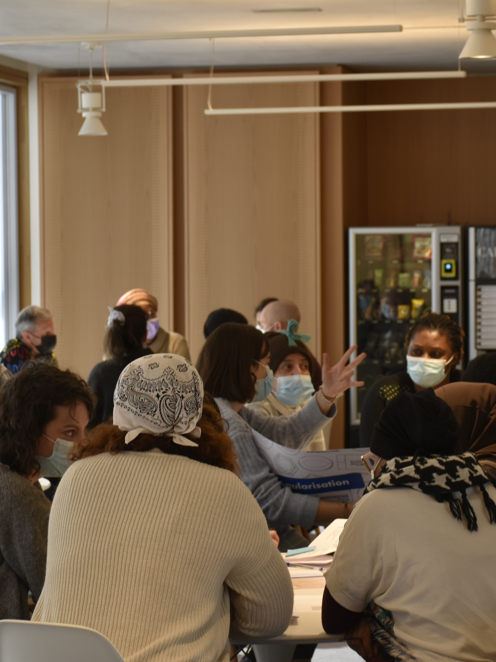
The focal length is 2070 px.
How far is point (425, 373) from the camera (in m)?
6.61
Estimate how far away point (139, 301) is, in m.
9.78
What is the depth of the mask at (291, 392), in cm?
665.0
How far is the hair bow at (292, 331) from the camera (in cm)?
650.0
